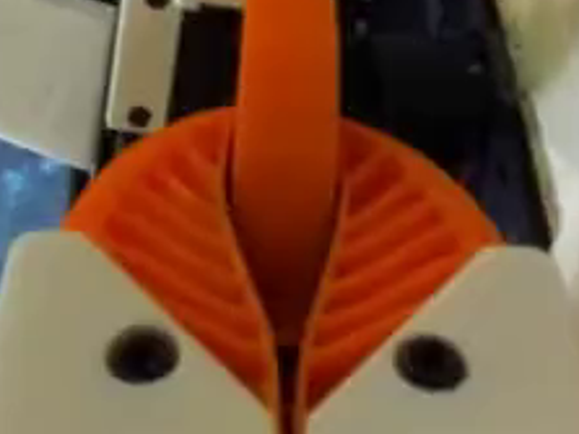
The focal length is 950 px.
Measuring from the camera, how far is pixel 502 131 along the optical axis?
1.437ft

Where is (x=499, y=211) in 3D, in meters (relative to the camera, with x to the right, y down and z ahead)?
(0.096, -0.003, 0.442)

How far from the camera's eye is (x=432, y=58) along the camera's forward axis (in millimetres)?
442

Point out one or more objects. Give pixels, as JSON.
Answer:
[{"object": "wedge", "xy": [286, 105]}]

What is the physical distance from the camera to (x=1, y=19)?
332mm

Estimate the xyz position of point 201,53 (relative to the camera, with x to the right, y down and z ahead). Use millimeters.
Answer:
(-30, -56, 320)

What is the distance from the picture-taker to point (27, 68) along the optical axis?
33.4cm

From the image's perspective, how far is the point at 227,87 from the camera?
32.2 centimetres

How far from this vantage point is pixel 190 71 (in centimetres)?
32.1

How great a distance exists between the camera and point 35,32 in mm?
331

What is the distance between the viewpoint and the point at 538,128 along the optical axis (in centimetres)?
42.8
